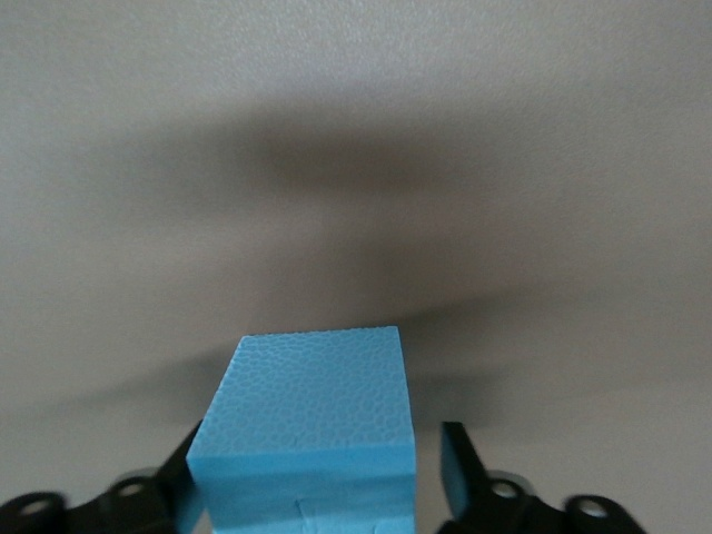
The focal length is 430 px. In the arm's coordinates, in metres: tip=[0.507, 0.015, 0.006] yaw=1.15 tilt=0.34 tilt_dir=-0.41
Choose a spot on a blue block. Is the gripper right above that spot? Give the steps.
Blue block: pixel (306, 428)
Spot straight below the gripper: (334, 404)
Error right in the image ≈ -0.004 m
Error up in the image ≈ 0.036 m (as if seen from straight overhead; perspective puts the point's pixel below the landing spot)
Image right, in the arm's axes = (cos(yaw), sin(yaw)) = (cos(1.15), sin(1.15)) = (0.408, 0.913)
Image up, in the arm's axes = (-sin(yaw), cos(yaw)) = (-0.913, 0.408)
Move = error right * image right + error up * image up = -0.004 * (0.408, 0.913) + 0.036 * (-0.913, 0.408) = (-0.035, 0.011) m
New position = tip + move = (0.507, 0.015) + (-0.035, 0.011) = (0.472, 0.026) m
Distance to move = sqrt((-0.035)^2 + 0.011^2) = 0.037 m
Lined up (within 0.02 m)? 0.037 >= 0.02, so no
